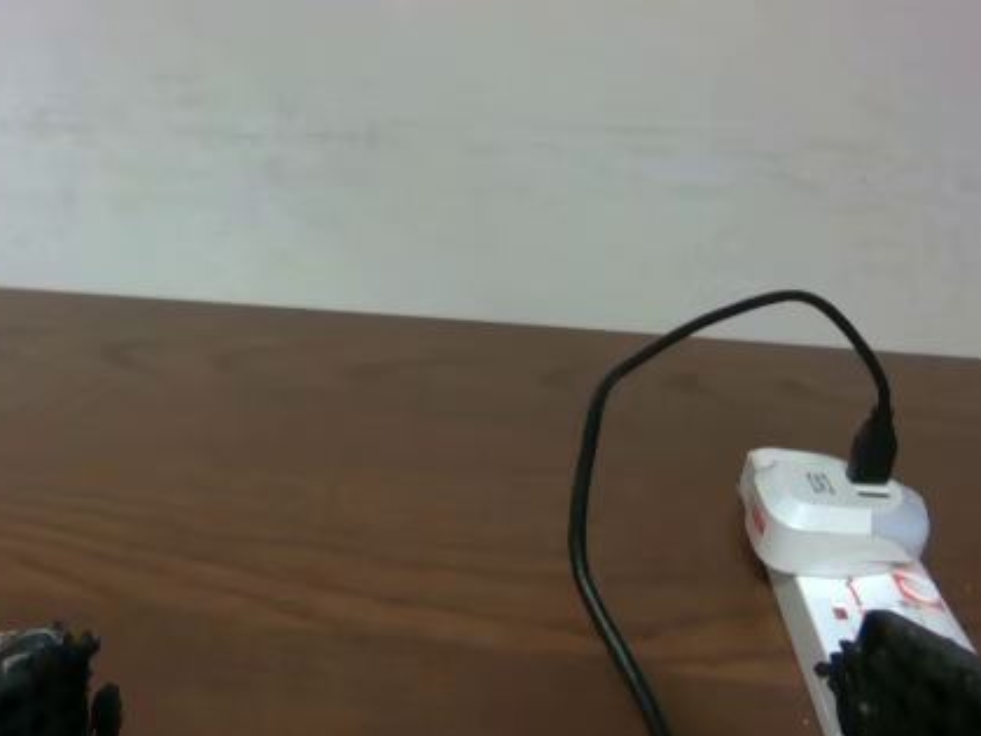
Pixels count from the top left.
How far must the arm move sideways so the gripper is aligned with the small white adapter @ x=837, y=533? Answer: 166 millimetres right
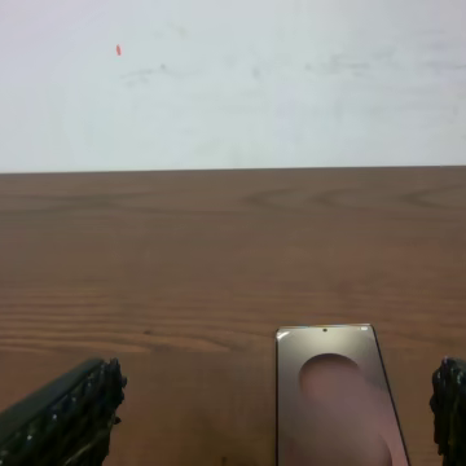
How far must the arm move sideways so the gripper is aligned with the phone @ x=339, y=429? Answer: 40 millimetres right
